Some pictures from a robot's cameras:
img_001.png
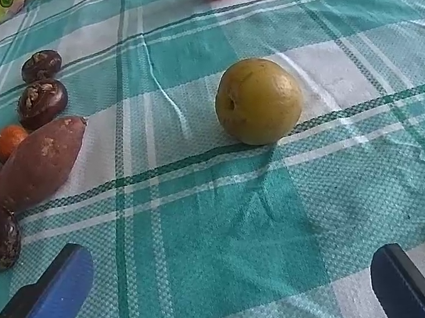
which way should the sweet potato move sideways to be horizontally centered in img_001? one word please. right
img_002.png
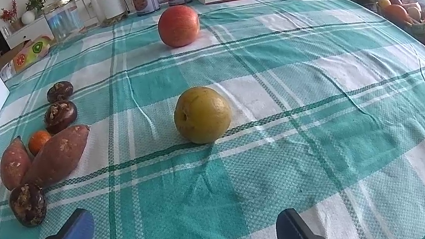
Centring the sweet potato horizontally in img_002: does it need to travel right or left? right
